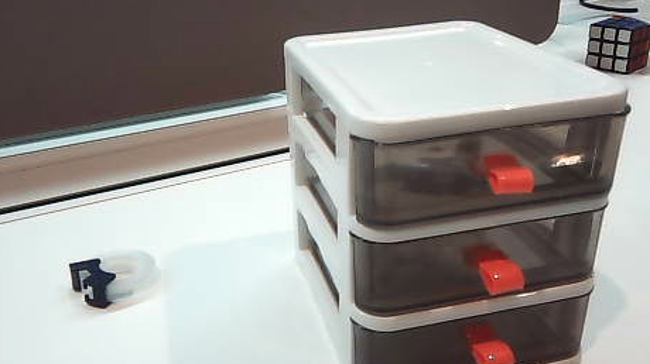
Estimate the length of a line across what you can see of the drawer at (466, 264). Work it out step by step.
Actual size ≈ 12.5 cm
Edge pixels: (354, 276), (596, 252)
Apparent size = √((596 - 354)² + (276 - 252)²) = 243 px
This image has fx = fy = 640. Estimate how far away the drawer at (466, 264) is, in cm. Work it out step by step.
Distance from the camera = focal length · actual size / apparent size = 640 · 12.5 / 243 = 32.9 cm
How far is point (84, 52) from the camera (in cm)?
64.4
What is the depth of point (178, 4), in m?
0.664
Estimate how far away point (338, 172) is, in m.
0.310
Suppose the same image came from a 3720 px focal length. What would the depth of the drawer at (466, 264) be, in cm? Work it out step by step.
Distance from the camera = focal length · actual size / apparent size = 3720 · 12.5 / 243 = 191.4 cm
